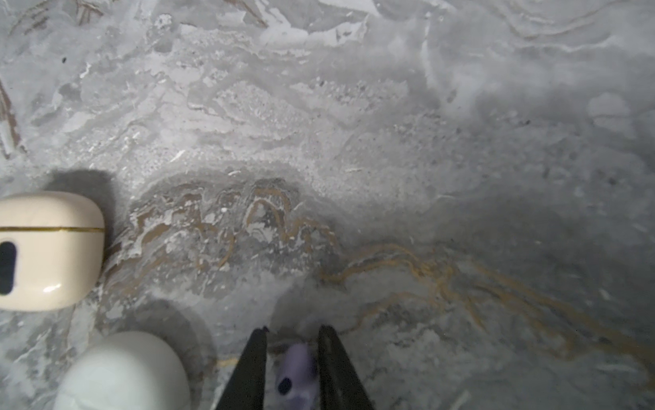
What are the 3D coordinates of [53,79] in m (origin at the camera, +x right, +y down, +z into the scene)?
(-0.147, -0.063, 0.122)

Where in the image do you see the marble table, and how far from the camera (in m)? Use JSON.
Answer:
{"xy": [420, 124], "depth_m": 0.107}

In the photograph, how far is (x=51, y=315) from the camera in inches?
4.26

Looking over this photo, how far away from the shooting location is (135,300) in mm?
107

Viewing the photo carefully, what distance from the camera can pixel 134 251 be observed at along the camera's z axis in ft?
0.357

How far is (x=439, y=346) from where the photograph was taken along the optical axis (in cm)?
9.9

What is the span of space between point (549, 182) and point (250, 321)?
11.7 centimetres

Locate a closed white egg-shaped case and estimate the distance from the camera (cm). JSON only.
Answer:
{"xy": [122, 385], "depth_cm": 8.4}

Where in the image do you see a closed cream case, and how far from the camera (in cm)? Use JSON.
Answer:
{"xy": [37, 249], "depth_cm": 8.8}

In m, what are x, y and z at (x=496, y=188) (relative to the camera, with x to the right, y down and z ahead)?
(0.059, -0.006, 0.103)

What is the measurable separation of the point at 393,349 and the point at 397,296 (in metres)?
0.017

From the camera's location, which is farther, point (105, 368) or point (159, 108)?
point (159, 108)

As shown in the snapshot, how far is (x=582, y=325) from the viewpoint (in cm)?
9.8

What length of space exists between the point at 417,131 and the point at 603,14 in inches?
2.93

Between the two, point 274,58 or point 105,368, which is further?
point 274,58

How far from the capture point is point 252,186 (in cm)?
10.9

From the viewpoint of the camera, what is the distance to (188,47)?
118 millimetres

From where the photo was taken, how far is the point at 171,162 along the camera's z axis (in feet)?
0.368

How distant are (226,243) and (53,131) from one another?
0.112m
